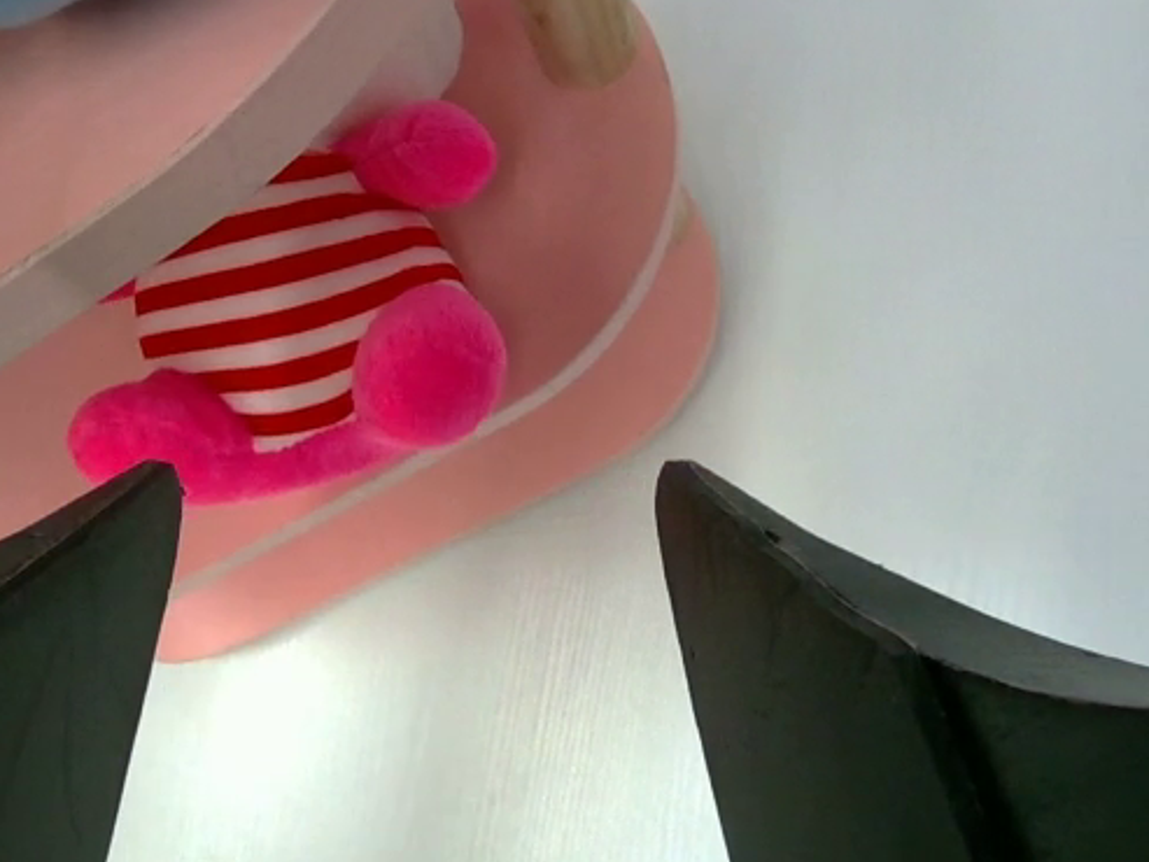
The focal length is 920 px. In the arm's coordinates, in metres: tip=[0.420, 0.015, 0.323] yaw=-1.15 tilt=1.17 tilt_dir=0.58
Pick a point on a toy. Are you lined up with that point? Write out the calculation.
Toy: pixel (318, 341)
Where the gripper would land if it went straight down: (651, 562)
Offset right in the picture ≈ -0.048 m
Offset up in the picture ≈ 0.042 m
Picture right, in the arm's axes = (cos(yaw), sin(yaw)) = (cos(-1.15), sin(-1.15)) = (0.408, -0.913)
Picture up, in the arm's axes = (-sin(yaw), cos(yaw)) = (0.913, 0.408)
Move = offset right × picture right + offset up × picture up = -0.048 × (0.408, -0.913) + 0.042 × (0.913, 0.408) = (0.019, 0.061) m
New position = tip + move = (0.420, 0.015) + (0.019, 0.061) = (0.439, 0.076) m
Length of the move = √(0.019² + 0.061²) = 0.064 m
Lined up (within 0.02 m)? 0.064 ≥ 0.02, so no
